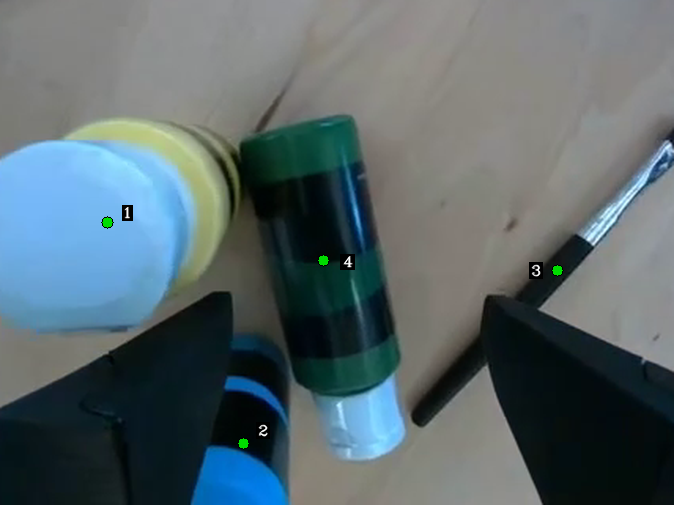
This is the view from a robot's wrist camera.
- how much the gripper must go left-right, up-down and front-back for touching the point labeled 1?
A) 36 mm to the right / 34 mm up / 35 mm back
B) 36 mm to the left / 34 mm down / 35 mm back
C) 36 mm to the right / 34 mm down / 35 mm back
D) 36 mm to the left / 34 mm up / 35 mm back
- D) 36 mm to the left / 34 mm up / 35 mm back
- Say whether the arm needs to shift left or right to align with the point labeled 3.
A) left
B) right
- B) right
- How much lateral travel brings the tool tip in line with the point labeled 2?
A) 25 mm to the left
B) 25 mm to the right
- A) 25 mm to the left
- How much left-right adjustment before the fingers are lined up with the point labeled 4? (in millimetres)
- 6 mm to the left.
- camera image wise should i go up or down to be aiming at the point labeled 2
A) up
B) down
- B) down
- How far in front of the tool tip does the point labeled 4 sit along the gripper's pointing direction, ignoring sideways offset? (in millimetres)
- 29 mm.
